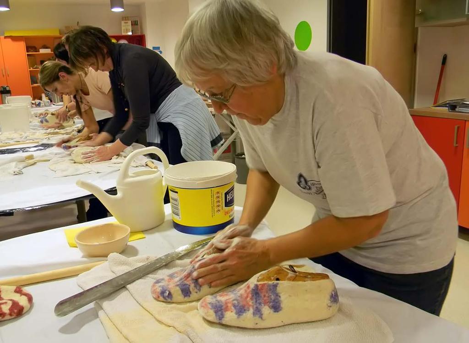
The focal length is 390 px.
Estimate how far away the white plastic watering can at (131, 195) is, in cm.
116.7
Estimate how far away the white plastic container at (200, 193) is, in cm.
116.3
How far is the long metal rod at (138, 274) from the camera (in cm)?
83.0
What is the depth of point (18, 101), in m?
4.207
